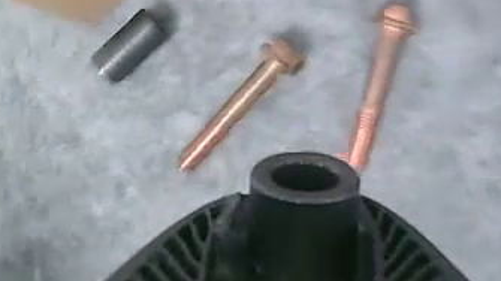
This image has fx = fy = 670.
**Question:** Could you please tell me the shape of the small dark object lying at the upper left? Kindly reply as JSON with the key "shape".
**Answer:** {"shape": "cylinder"}

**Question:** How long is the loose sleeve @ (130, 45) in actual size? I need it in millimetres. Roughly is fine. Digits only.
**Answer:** 39

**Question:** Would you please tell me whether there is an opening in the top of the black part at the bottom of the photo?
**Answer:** Yes, there is.

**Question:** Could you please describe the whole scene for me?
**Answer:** Two copper-coloured bolts and a small dark cylinder lie on a mottled grey surface. In the foreground, a black part with a round, hollow top and ribbed sides rises from the bottom edge. A bit of something tan shows at the top left.

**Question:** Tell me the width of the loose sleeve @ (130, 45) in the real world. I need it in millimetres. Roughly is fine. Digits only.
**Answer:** 17

